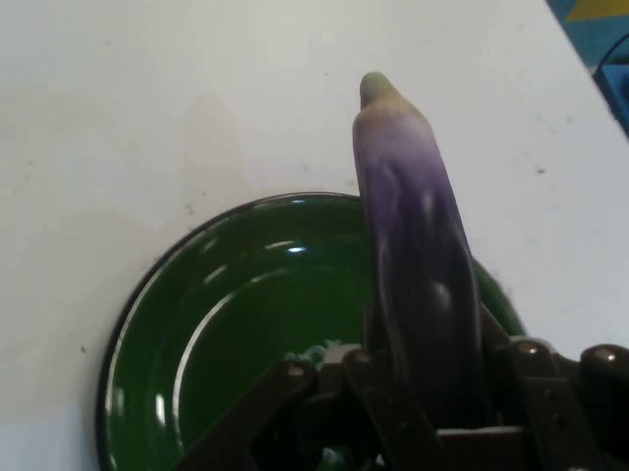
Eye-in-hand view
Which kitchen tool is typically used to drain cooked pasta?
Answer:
A colander
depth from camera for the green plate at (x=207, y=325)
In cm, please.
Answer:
32.5
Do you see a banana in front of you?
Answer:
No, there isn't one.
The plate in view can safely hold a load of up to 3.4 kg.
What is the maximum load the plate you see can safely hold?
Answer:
3.4 kg
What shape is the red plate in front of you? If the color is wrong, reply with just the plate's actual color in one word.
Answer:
Green
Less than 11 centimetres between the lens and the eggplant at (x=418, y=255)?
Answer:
No
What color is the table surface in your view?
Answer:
The table surface is white.
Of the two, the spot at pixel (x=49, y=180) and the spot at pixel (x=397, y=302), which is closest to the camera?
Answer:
spot at pixel (x=397, y=302)
